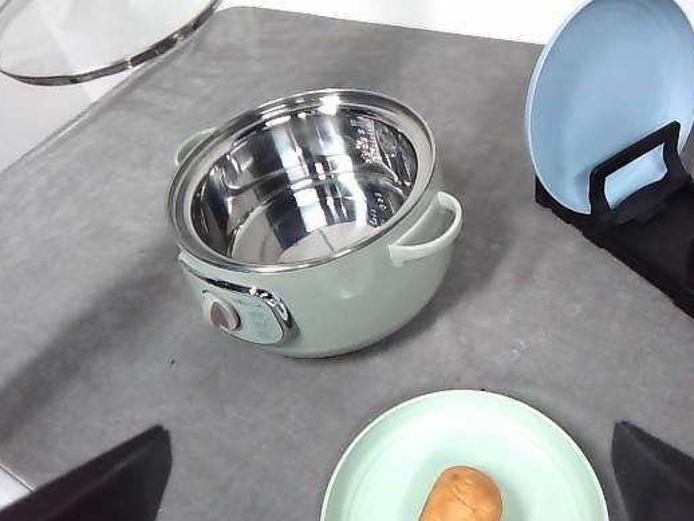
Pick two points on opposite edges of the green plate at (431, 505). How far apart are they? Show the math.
True size ≈ 19.9 cm
Edge pixels: (323, 505), (604, 505)
Apparent size = 604 - 323 = 281 px
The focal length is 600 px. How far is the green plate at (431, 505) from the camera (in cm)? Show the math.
Depth = focal length * true size / apparent size = 600 * 19.9 / 281 = 42.5 cm
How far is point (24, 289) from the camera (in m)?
0.694
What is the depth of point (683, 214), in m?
0.586
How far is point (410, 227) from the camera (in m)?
0.481
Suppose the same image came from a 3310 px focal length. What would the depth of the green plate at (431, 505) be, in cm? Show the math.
Depth = focal length * true size / apparent size = 3310 * 19.9 / 281 = 234.4 cm
